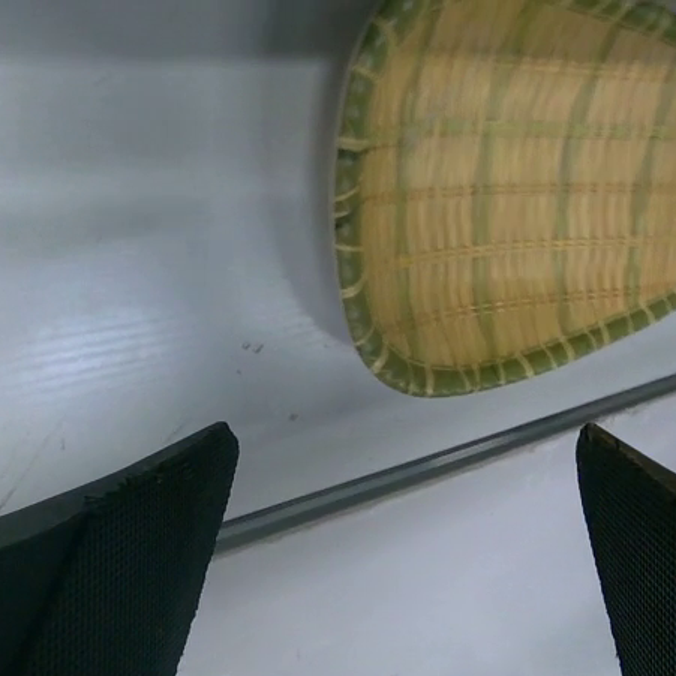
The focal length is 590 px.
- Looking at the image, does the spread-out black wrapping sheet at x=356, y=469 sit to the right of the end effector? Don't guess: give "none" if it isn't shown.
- none
- Give the pixel coordinates of the tray. Don't guess: give "none" if it isn't shown.
- x=523, y=188
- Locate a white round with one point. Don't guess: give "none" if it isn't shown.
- none
